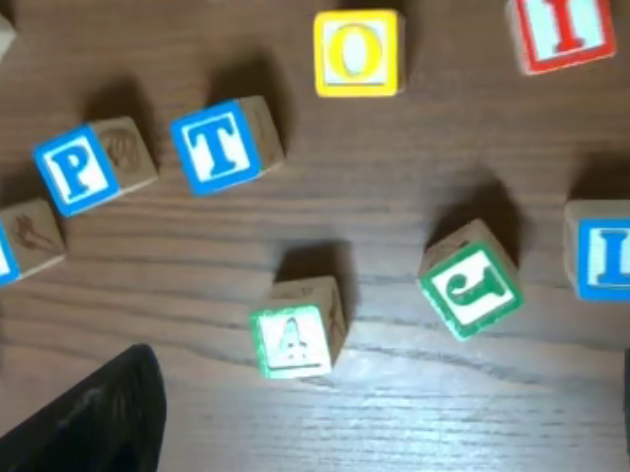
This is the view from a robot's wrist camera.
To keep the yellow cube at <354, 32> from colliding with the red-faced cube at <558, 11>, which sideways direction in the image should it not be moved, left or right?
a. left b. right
b
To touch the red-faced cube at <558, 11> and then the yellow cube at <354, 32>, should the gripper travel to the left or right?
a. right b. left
b
